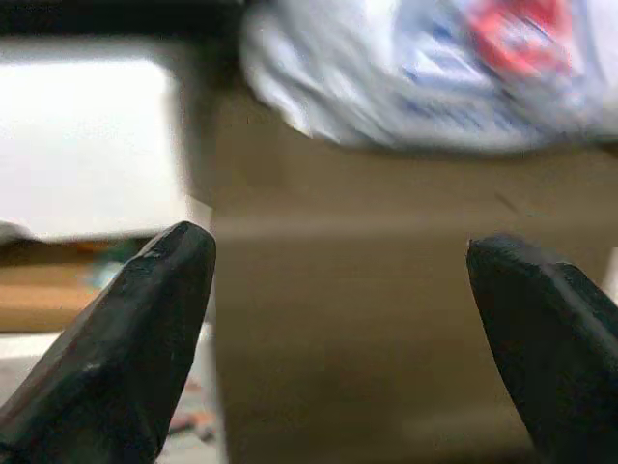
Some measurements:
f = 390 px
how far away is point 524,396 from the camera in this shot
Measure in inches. 3.0 inches
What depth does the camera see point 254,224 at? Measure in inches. 8.1 inches
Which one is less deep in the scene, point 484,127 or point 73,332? point 73,332
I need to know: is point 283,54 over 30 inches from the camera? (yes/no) no
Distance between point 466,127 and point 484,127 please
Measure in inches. 0.5 inches
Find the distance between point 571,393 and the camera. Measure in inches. 2.5 inches
